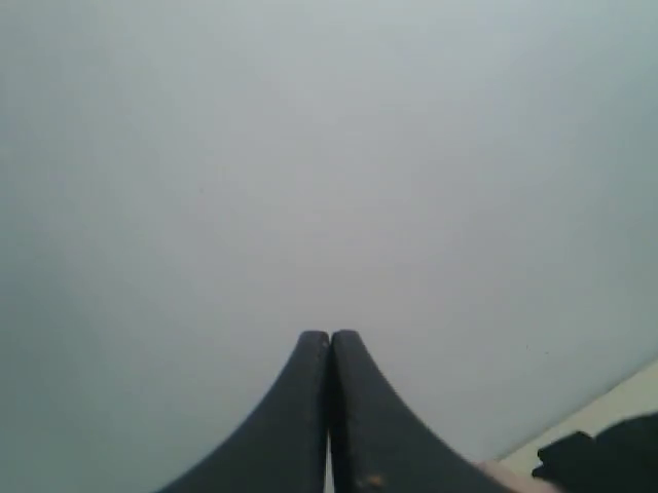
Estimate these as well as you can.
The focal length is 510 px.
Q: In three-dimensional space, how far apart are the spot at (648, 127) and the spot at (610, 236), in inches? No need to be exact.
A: 5
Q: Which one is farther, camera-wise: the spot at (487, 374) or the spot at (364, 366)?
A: spot at (487, 374)
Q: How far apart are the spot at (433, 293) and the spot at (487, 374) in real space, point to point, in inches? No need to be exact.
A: 5
